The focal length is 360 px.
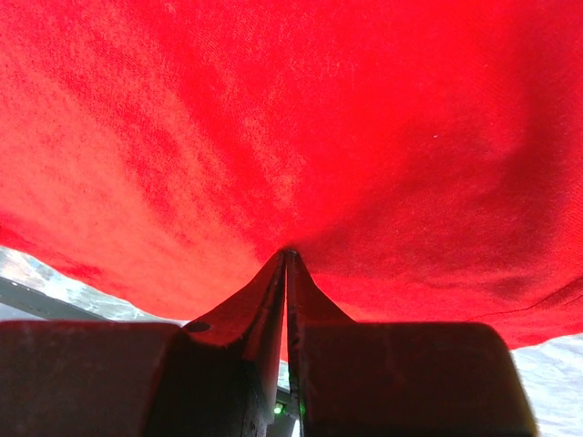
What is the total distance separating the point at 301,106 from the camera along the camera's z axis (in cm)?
8.5

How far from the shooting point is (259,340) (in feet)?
0.234

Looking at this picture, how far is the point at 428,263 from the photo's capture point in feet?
0.396

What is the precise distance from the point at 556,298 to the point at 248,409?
0.347 ft

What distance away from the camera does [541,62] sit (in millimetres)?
63

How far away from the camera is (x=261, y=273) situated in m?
0.119

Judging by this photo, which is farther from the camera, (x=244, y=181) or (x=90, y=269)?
(x=90, y=269)

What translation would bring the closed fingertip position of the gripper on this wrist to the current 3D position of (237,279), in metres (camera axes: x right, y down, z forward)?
(-0.025, 0.013, 0.030)

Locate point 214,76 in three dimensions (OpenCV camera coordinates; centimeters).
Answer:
(-2.0, -3.3, 8.5)

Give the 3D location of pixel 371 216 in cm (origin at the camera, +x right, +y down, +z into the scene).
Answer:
(2.2, 0.0, 11.0)

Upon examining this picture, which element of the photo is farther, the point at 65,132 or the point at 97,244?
the point at 97,244

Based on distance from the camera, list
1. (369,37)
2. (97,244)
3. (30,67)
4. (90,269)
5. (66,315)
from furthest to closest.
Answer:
1. (66,315)
2. (90,269)
3. (97,244)
4. (30,67)
5. (369,37)

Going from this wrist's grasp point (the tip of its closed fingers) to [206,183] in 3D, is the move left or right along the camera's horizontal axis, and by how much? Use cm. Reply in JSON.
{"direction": "left", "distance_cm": 2.6}

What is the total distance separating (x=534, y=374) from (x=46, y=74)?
9.30 inches

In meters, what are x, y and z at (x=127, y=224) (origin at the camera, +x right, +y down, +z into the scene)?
(-0.079, 0.004, 0.164)

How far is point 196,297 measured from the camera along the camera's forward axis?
219 mm

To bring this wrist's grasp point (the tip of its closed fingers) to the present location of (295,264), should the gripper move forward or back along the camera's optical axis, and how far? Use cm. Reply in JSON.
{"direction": "back", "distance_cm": 2.0}

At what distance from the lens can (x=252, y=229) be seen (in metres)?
0.136

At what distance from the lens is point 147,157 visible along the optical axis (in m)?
0.119

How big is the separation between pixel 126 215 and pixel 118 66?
8.2 centimetres

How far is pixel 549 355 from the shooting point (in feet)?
0.514

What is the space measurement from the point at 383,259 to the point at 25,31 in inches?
4.87

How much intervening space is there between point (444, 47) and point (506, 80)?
13 mm

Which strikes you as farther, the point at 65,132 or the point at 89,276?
the point at 89,276

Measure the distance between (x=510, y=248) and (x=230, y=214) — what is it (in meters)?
0.092

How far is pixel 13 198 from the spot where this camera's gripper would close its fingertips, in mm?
143

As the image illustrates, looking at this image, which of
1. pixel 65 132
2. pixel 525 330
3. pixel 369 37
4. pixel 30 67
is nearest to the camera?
pixel 369 37
